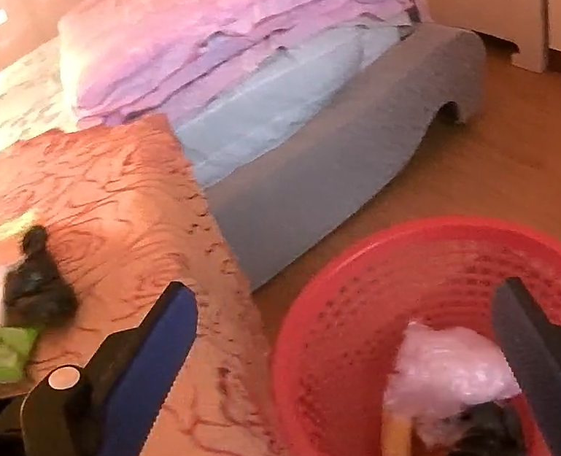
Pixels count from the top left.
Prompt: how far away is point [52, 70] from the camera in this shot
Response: About 146.1 centimeters

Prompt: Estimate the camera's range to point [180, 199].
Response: About 37.5 centimeters

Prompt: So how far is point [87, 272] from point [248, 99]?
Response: About 69.1 centimeters

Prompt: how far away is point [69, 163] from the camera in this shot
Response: About 44.5 centimeters

